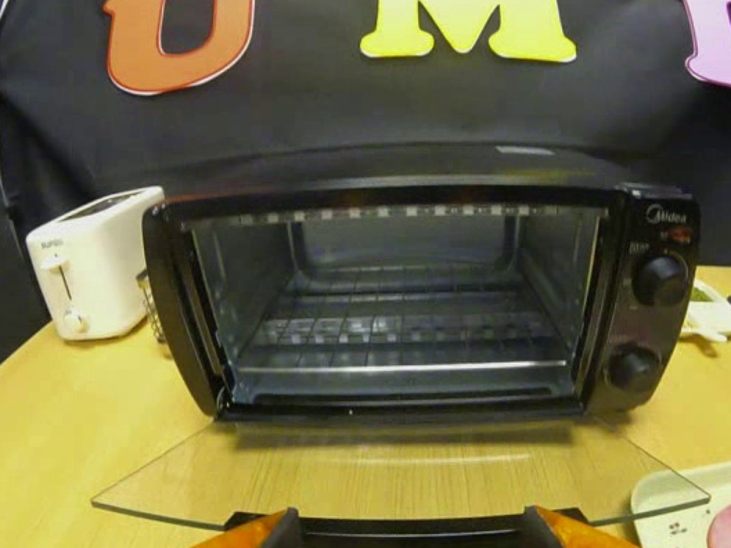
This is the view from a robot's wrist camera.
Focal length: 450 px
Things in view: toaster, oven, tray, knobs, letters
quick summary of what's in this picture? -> A black Midea countertop oven sits empty with its door down on a wooden table, with a white toaster to its left and colorful letters on a dark backdrop behind.
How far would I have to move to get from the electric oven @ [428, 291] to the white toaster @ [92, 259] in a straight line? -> About 0.363 m, straight-line.
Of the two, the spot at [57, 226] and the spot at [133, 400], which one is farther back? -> The spot at [57, 226] is deeper.
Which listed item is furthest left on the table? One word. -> Toaster
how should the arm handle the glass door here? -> Move it slowly by the black handle along its outer edge and avoid pressing on the glass.
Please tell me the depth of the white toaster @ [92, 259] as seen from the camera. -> The camera is 0.420 m from the white toaster @ [92, 259].
